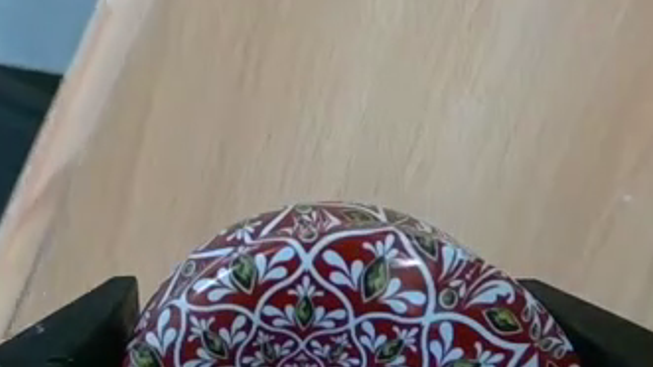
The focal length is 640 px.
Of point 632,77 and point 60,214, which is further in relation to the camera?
point 632,77

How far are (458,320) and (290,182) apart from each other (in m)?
0.09

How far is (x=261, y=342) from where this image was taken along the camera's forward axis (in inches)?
2.76

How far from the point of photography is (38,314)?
138 millimetres

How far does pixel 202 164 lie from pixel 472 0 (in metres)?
0.08

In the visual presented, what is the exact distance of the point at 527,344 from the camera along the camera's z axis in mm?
75

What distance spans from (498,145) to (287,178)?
5.5 centimetres

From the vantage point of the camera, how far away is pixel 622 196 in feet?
0.56

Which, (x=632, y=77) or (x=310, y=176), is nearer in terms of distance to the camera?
(x=310, y=176)

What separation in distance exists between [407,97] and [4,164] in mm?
557

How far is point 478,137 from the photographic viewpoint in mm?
166

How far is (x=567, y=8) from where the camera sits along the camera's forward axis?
0.580 ft

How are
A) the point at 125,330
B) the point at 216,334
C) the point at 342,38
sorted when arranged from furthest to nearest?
the point at 342,38 > the point at 125,330 > the point at 216,334

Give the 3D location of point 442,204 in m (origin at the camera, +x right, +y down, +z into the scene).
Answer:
(0.028, 0.005, 0.162)

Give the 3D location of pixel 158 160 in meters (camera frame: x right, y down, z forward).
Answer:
(-0.040, -0.005, 0.148)

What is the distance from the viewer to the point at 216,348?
0.07 meters

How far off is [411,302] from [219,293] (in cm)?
2.1

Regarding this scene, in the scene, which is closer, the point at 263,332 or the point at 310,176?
the point at 263,332

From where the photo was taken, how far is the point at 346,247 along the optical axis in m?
0.07

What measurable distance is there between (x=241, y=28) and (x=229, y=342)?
104 millimetres

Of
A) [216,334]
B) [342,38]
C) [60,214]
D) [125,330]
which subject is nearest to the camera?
[216,334]

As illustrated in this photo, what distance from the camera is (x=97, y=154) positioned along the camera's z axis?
14.5 centimetres

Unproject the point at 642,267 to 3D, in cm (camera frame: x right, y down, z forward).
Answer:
(8.0, 2.2, 17.0)
